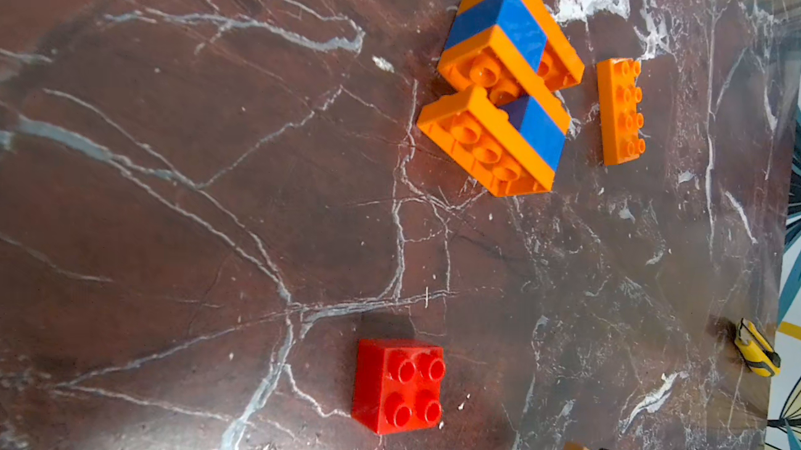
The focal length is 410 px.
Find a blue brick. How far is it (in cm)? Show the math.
Location: (499, 10)
Opposite edges: (460, 14), (545, 34)
Apparent size = sqrt((545 - 460)^2 + (34 - 14)^2) = 87 px
Actual size: about 3.9 cm
Depth = focal length * actual size / apparent size = 410 * 3.9 / 87 = 18.4 cm
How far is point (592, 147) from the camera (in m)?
0.277
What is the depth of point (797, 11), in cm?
56.5
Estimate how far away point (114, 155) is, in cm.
12.3
